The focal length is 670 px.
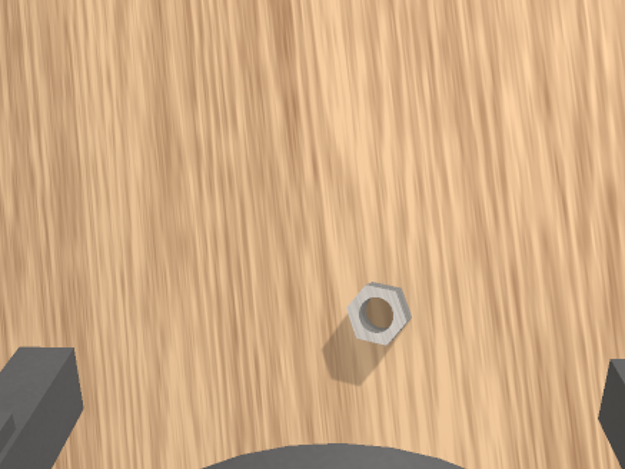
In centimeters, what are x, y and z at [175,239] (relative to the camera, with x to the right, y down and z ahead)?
(-5.5, 0.2, 27.5)

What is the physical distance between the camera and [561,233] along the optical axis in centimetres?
22.5

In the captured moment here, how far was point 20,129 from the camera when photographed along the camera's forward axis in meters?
0.298

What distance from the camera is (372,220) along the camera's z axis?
0.247m

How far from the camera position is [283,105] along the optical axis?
25.7 centimetres

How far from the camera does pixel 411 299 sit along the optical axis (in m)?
0.244

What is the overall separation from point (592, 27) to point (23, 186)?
0.783ft

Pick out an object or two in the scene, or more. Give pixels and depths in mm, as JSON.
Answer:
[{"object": "nut", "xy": [363, 322], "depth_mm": 243}]

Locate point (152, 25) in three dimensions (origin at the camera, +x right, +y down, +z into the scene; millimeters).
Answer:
(-65, -86, 274)

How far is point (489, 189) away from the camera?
0.233m

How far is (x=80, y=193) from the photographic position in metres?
0.289

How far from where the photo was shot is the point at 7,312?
0.303 metres
